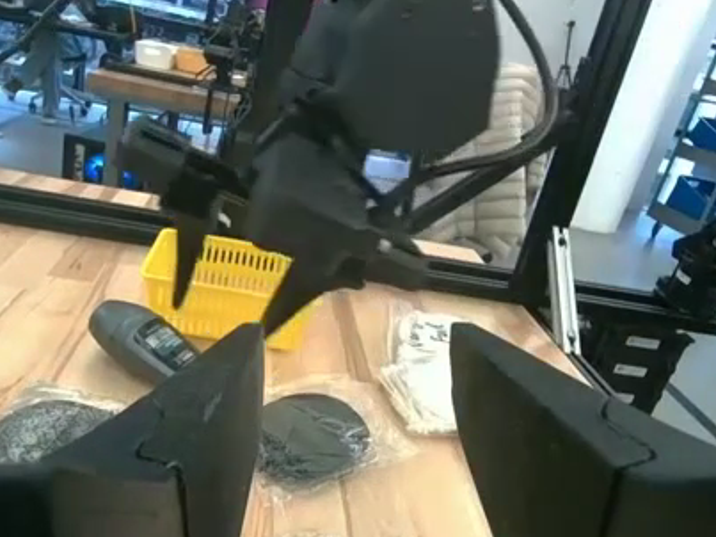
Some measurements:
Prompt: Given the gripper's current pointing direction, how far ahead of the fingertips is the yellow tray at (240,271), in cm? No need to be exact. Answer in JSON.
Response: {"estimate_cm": 40}

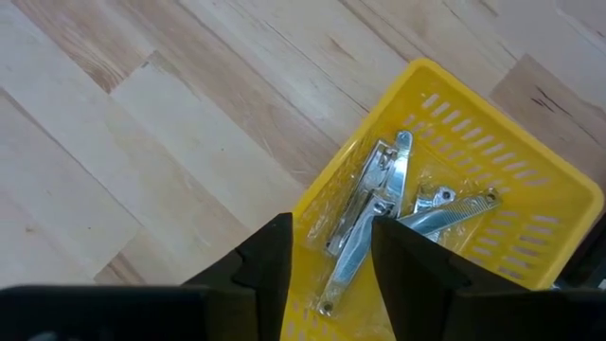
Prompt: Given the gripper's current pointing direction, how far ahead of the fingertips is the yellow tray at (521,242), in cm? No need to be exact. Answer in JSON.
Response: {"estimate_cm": 5}

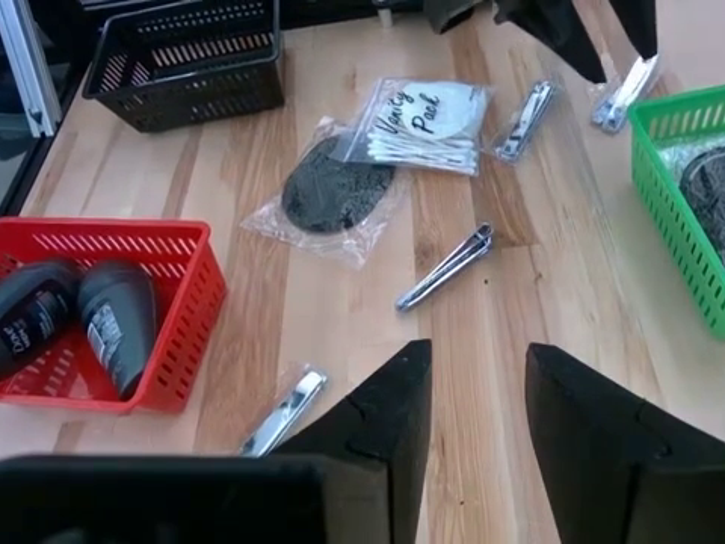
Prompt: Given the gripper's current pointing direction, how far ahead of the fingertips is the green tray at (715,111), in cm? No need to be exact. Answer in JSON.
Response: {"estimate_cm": 23}

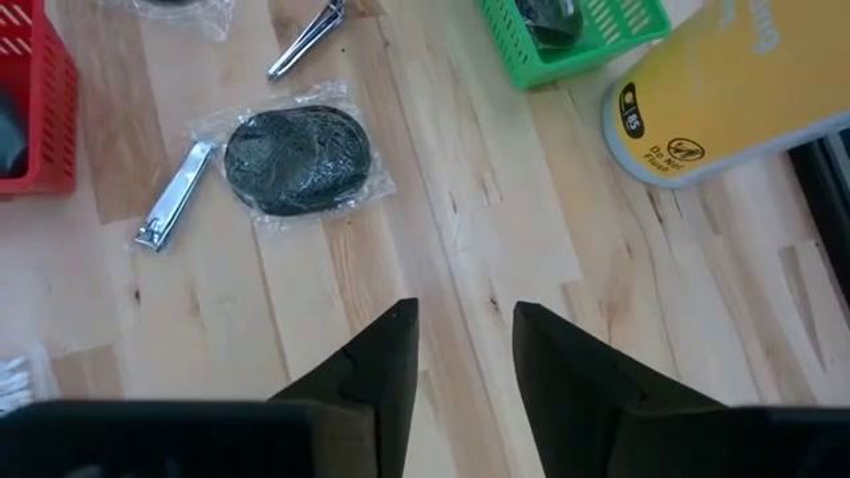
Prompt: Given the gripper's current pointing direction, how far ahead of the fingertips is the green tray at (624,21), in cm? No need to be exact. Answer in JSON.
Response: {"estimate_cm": 27}

